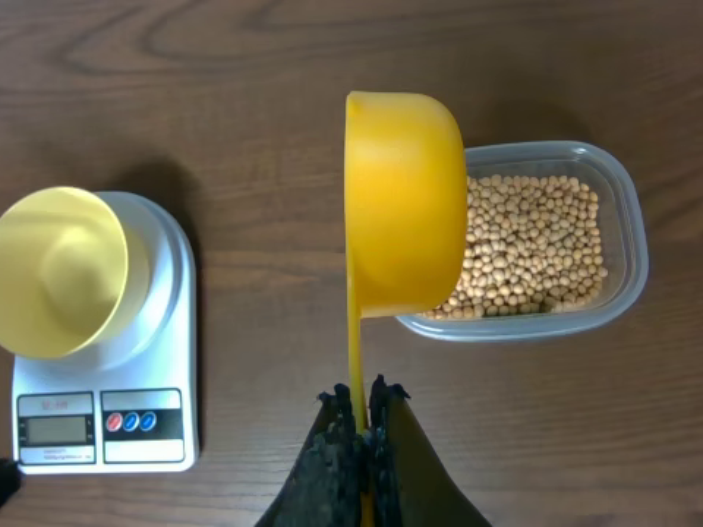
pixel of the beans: (529, 251)
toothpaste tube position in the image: not in frame
